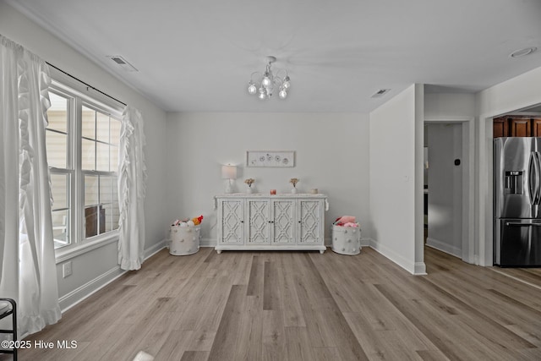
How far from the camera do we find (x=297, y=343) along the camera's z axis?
74.0 inches

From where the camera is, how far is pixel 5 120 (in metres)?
1.73

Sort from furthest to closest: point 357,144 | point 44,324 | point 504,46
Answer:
point 357,144 > point 504,46 > point 44,324

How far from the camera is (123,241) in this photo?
3.21m

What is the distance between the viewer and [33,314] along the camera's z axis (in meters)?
1.92

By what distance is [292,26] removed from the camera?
206 cm

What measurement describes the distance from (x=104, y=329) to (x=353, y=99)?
13.3 feet

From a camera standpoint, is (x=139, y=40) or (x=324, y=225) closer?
(x=139, y=40)

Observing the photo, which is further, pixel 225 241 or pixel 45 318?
pixel 225 241

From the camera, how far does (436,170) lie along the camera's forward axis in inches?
180

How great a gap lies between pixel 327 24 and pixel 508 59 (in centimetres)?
210

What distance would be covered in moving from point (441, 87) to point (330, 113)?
5.76ft

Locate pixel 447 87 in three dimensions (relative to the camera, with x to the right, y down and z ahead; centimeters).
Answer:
(236, -124, 345)

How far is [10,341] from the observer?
1792 mm

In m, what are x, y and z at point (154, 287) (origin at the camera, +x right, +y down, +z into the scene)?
(-1.29, 1.19, 2.87)

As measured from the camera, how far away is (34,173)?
76.3 inches

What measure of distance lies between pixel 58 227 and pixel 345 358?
272cm

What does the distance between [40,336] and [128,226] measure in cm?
144

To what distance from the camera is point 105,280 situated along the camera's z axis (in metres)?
2.95

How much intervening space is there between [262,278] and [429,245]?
3428mm

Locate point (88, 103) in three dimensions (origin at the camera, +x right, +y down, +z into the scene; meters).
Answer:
(-1.95, -0.82, 2.77)

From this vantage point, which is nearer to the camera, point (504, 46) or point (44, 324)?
point (44, 324)

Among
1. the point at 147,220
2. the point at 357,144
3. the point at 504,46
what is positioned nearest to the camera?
the point at 504,46
